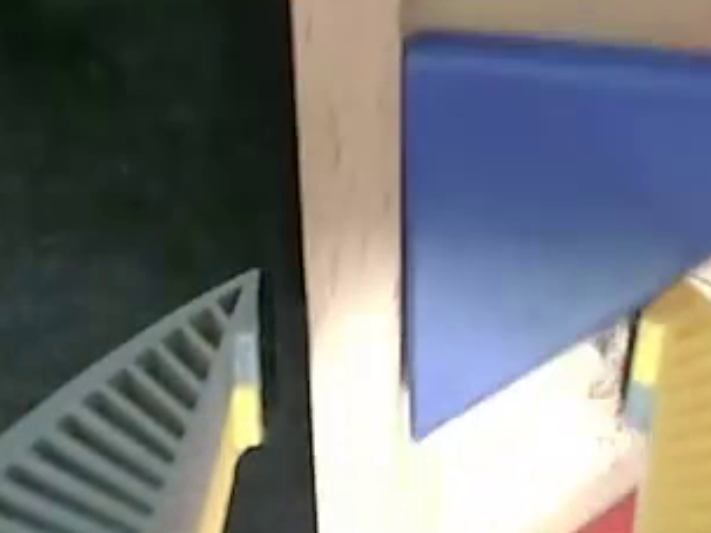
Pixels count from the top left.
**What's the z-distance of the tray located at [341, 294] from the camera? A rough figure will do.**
12 cm

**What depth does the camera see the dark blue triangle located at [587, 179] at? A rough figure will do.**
11 cm

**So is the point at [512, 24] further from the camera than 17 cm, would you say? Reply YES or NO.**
NO

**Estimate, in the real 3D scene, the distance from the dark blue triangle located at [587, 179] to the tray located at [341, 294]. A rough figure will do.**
3 cm

